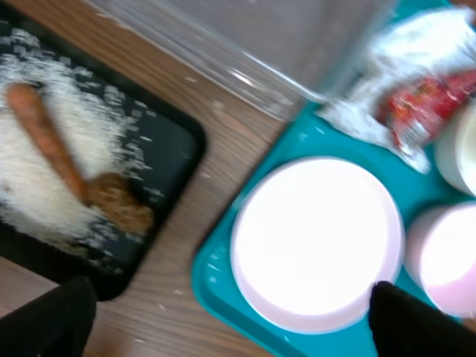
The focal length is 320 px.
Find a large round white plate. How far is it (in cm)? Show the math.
Location: (318, 232)
Opposite edges: (257, 312), (374, 176)
Size in pixels = sqrt((374 - 257)^2 + (312 - 176)^2) = 179 px
Real size ≈ 18.9 cm
Depth = focal length * real size / size in pixels = 320 * 18.9 / 179 = 33.8 cm
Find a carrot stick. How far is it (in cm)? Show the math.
Location: (24, 99)
Opposite edges: (14, 83), (83, 203)
Size in pixels = sqrt((83 - 14)^2 + (203 - 83)^2) = 138 px
Real size ≈ 11.8 cm
Depth = focal length * real size / size in pixels = 320 * 11.8 / 138 = 27.4 cm
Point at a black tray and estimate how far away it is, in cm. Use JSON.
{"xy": [174, 153], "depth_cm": 32.4}
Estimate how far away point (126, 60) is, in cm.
31.1
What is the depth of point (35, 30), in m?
0.293
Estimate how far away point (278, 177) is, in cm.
32.5
